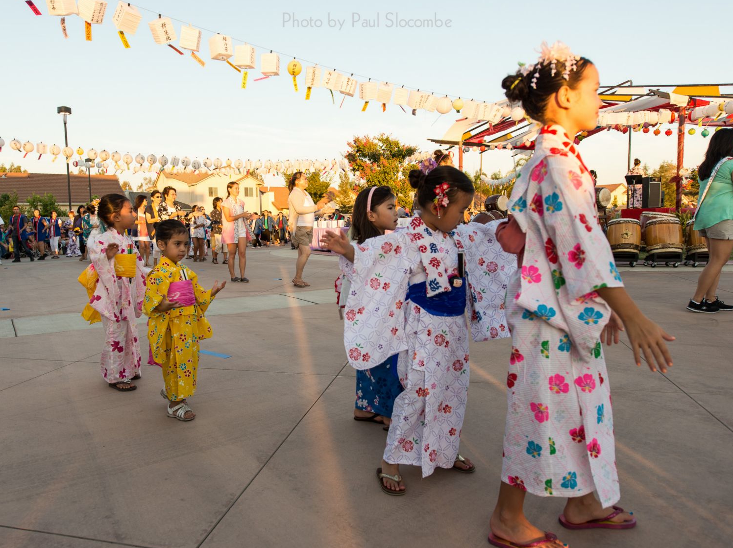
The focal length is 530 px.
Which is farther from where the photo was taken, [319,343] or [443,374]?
[319,343]

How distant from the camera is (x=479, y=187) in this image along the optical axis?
96.7 feet

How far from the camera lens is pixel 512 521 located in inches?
73.3

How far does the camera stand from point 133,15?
6.20 m

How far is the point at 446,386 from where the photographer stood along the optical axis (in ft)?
7.56

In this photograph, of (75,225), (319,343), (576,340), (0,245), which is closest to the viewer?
(576,340)

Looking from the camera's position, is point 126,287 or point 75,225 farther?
point 75,225

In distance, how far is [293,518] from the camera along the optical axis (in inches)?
81.2

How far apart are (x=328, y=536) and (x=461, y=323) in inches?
40.2

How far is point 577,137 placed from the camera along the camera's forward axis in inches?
593

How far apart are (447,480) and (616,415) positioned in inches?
46.9

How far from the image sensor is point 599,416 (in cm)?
178

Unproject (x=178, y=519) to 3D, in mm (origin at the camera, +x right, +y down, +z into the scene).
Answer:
(-732, 959, 2059)

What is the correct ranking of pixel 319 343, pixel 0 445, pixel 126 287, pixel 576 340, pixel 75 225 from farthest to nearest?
pixel 75 225
pixel 319 343
pixel 126 287
pixel 0 445
pixel 576 340

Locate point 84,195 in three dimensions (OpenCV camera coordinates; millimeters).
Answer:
(-29480, -8176, 55296)

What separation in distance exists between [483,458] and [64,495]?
1.87m

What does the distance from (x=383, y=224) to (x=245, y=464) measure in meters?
1.43

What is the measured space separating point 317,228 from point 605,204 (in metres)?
8.04

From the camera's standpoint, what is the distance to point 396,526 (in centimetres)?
201

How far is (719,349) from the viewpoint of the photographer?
13.6ft

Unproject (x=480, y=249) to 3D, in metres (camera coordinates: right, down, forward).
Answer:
(0.54, -0.12, 2.49)

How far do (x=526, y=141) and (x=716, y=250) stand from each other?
14259 mm
